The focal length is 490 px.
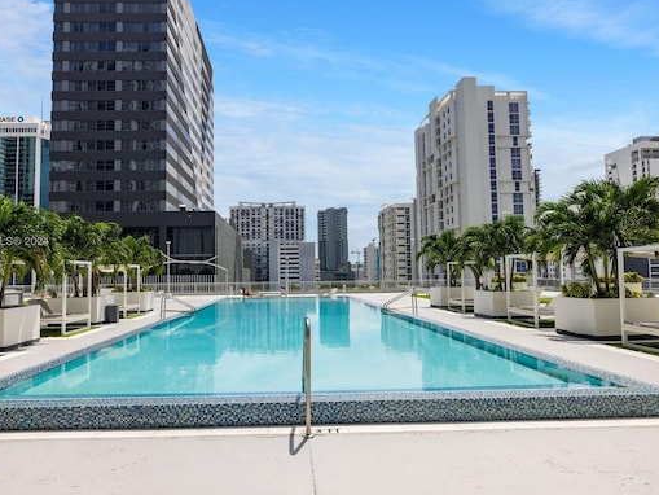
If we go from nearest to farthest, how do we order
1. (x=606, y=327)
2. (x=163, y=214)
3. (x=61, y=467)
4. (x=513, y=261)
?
(x=61, y=467)
(x=606, y=327)
(x=513, y=261)
(x=163, y=214)

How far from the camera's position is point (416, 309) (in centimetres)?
2273

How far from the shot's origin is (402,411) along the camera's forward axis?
18.3 feet

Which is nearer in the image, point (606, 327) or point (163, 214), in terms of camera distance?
point (606, 327)

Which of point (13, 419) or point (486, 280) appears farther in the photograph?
point (486, 280)

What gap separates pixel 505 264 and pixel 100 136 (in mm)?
53390

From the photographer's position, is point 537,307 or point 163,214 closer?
point 537,307

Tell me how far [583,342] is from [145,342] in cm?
1149

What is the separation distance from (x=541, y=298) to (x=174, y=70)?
54.3 m

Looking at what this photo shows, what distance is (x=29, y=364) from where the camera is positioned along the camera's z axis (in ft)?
29.8

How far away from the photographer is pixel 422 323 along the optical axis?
17.8 meters

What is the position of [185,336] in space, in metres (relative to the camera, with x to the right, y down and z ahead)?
(-4.71, 2.90, 15.73)

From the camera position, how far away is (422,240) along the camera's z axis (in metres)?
30.6

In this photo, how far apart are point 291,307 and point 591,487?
82.1 ft

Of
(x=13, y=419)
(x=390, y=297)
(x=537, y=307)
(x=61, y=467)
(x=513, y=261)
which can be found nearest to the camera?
(x=61, y=467)

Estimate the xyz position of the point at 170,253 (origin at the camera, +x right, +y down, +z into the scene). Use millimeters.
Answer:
(-16864, 619, 50697)

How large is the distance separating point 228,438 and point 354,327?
13681mm

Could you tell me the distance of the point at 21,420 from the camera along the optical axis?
517 centimetres

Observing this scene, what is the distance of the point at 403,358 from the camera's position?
11.6 m

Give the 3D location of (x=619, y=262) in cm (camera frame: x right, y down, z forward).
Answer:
(675, 34, 1190)

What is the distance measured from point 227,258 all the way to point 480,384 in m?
52.4

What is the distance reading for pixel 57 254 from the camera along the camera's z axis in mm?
12033

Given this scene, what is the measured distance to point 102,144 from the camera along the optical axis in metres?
57.3
